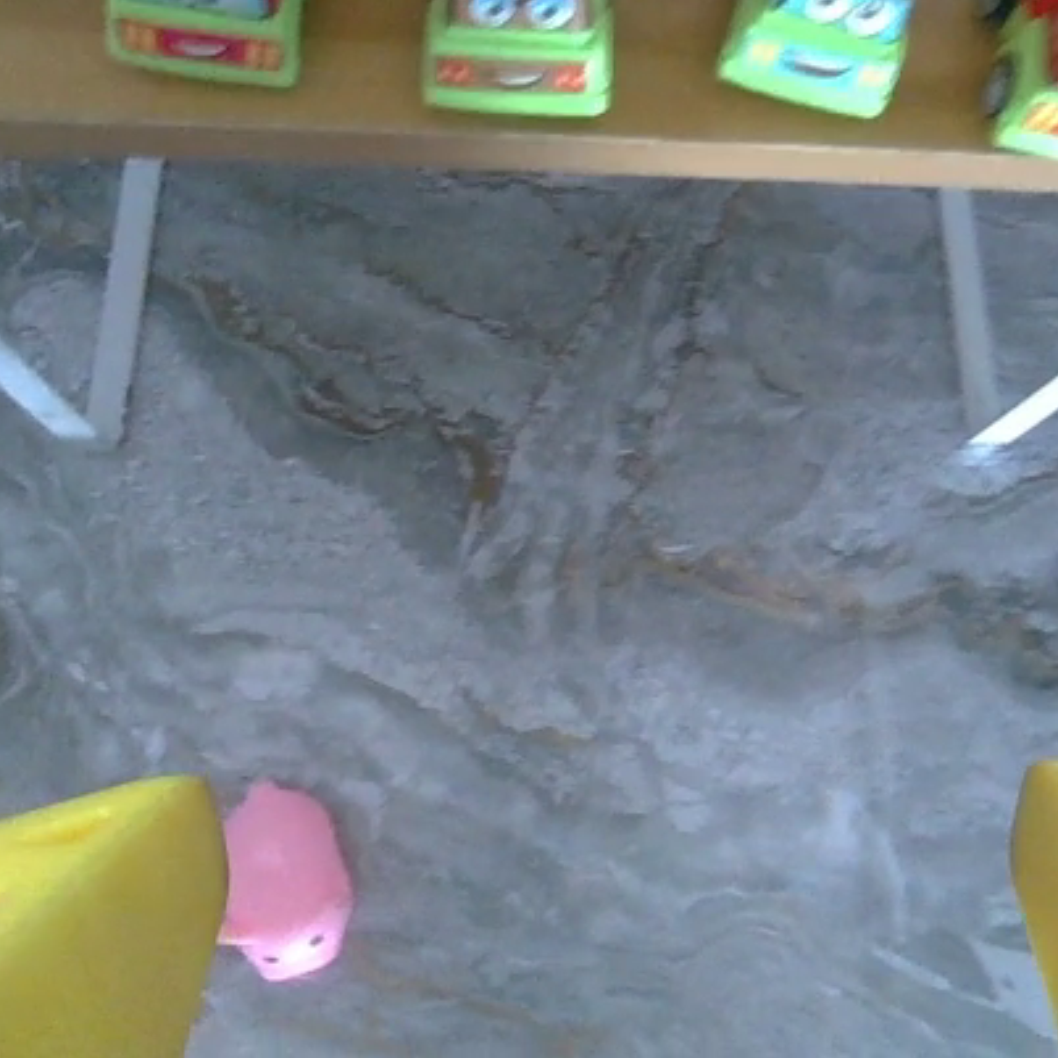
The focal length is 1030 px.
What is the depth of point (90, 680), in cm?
29.3
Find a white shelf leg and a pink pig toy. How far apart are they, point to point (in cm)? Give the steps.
White shelf leg: pixel (964, 272), depth ≈ 36.1 cm
Pink pig toy: pixel (293, 890), depth ≈ 25.7 cm
Offset in the image plane ≈ 26.7 cm
Depth offset = 36.1 - 25.7 = 10.4 cm
Total distance = sqrt(offset in the image plane^2 + depth offset^2) = sqrt(26.7^2 + 10.4^2) = 28.7 cm
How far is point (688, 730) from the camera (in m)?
0.304
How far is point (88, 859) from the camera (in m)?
0.074
